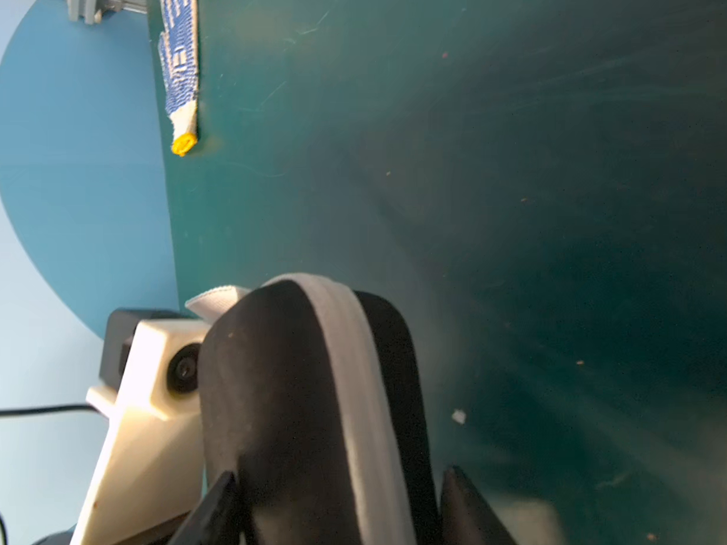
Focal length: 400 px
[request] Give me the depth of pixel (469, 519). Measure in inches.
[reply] 3 in
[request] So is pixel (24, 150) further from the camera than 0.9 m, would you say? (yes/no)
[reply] No
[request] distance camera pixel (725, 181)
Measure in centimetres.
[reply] 11 cm
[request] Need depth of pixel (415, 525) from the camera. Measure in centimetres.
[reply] 7 cm
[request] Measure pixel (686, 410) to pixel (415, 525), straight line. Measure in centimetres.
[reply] 9 cm
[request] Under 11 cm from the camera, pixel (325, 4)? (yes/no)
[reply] No
